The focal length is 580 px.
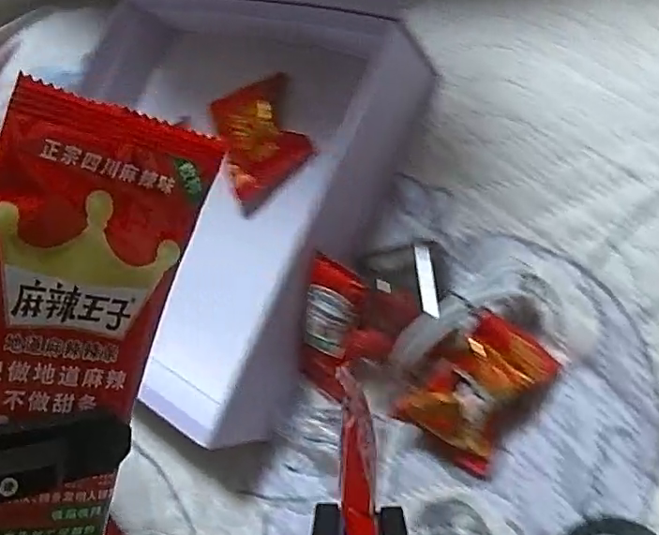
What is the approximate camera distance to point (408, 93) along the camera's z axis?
0.29 m

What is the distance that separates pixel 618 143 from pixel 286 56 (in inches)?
8.16

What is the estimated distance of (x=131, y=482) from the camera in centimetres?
33.5

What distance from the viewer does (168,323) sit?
0.35m

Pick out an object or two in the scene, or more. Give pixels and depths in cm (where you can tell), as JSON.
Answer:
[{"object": "small red sauce sachet", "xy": [360, 472]}, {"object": "orange-red snack pouch", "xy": [473, 388], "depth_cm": 24.0}]

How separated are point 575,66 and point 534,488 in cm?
21.5

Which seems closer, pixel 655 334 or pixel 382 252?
pixel 655 334

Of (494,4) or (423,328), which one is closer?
(423,328)

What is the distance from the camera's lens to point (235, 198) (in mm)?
343

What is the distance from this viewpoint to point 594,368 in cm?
23.8

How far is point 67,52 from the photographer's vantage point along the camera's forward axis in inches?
15.23

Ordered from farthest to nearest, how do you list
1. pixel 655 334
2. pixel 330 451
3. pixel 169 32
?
pixel 169 32 → pixel 330 451 → pixel 655 334

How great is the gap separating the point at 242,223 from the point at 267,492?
15.5cm

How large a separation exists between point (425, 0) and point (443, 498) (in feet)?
0.93

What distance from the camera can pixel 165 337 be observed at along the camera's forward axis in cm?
35.0

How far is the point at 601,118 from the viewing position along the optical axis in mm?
263

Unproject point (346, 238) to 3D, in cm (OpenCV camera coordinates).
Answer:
(0.8, -1.5, 29.3)

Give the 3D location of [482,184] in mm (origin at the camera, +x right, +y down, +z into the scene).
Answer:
(76, -43, 283)
